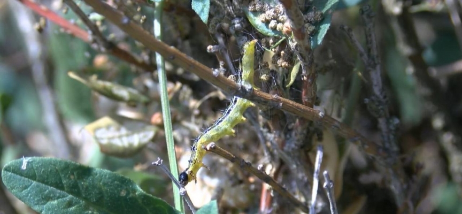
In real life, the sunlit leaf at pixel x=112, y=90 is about 2.1 cm long.
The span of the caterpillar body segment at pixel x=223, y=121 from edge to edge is 0.3 cm.
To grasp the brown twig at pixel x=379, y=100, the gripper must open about 0.4 cm.
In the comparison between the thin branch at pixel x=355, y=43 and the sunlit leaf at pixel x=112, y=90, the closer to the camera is the thin branch.
